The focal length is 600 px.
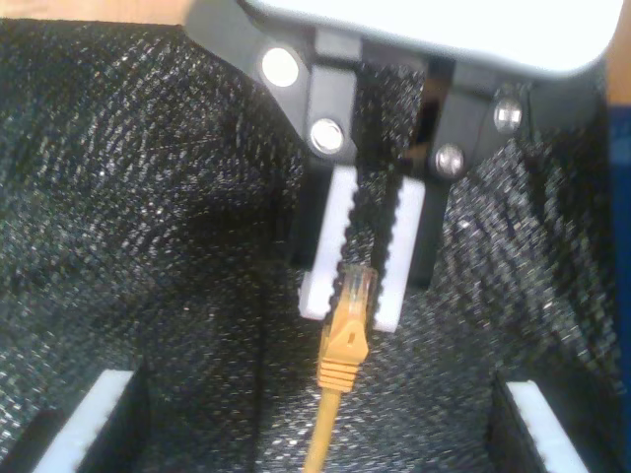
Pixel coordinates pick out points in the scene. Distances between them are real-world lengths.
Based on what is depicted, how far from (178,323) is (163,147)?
0.461ft

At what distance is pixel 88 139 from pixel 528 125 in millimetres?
356

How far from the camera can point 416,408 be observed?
0.466 m

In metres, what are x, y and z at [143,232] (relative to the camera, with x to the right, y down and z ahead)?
(-0.140, -0.002, 0.472)

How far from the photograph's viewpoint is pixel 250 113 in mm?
487

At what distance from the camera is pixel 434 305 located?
476 millimetres

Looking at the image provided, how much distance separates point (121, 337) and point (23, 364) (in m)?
0.075

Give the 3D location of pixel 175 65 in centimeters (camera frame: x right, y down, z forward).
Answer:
(-12.0, -13.8, 49.1)

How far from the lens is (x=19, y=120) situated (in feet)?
1.577

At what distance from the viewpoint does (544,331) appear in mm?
480

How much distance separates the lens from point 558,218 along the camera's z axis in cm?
48.9

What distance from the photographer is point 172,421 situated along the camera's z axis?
17.82 inches

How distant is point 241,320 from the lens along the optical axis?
0.465m

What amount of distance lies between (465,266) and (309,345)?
0.459 feet
